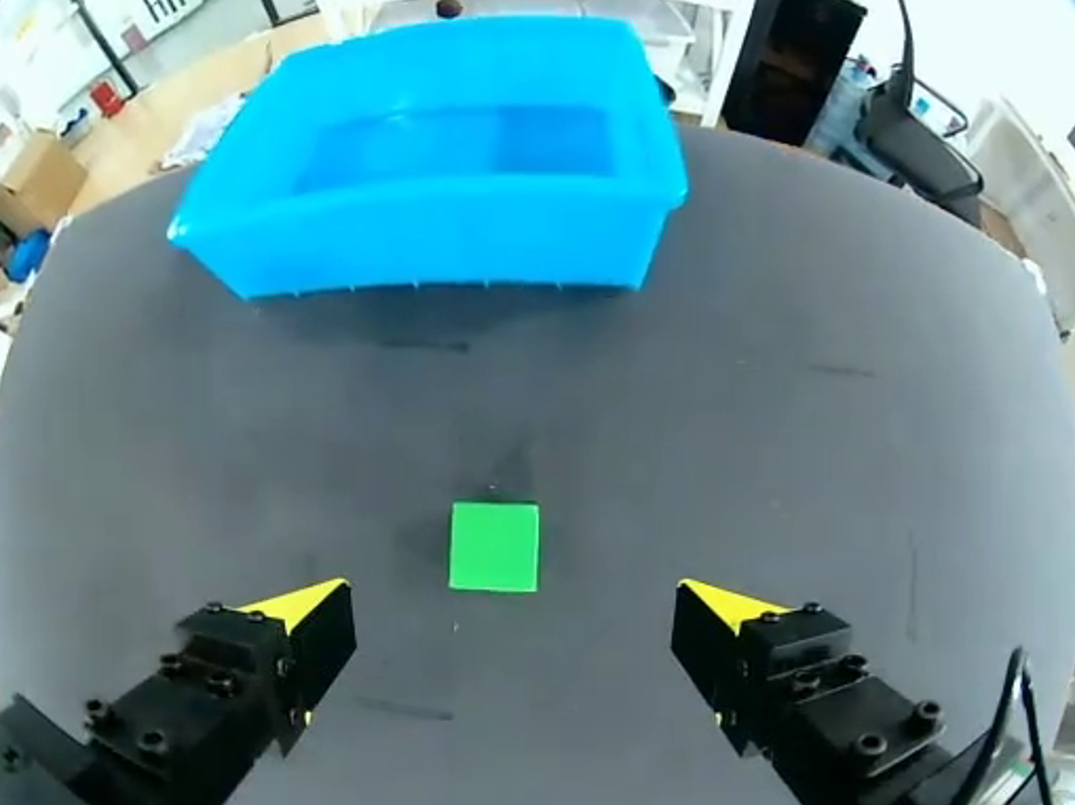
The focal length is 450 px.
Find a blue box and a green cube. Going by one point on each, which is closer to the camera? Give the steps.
Blue box: pixel (434, 151), depth ≈ 22.4 cm
Green cube: pixel (497, 544), depth ≈ 14.3 cm
Depths: 14.3 < 22.4
Closer: green cube
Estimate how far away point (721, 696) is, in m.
0.08
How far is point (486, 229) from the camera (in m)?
0.16
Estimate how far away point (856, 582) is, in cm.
15.8
